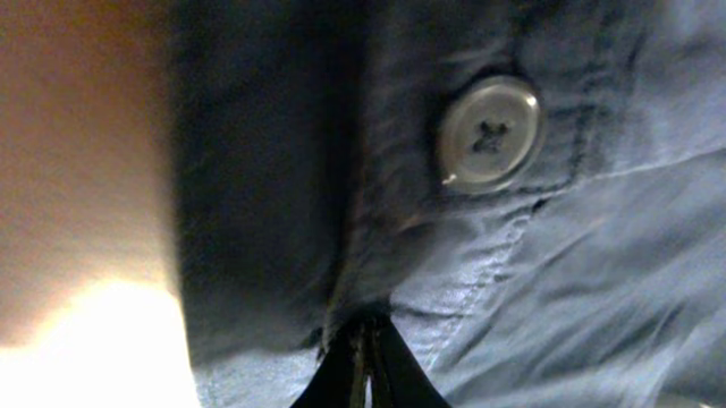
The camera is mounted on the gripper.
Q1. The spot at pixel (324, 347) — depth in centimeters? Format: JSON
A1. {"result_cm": 9}

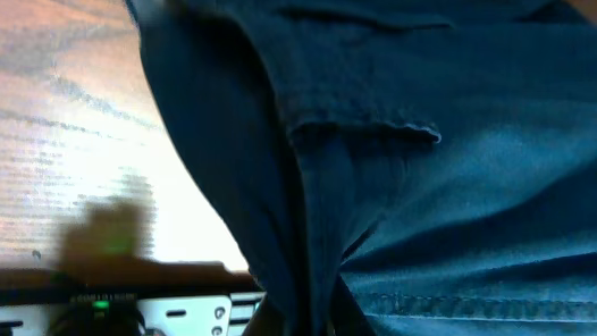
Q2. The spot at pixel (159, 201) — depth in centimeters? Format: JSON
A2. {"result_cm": 30}

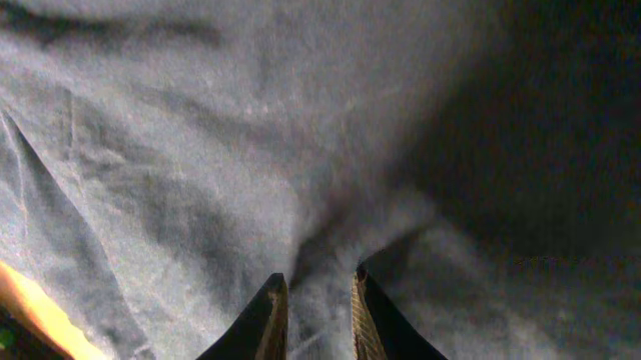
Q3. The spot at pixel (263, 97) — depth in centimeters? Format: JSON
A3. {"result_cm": 10}

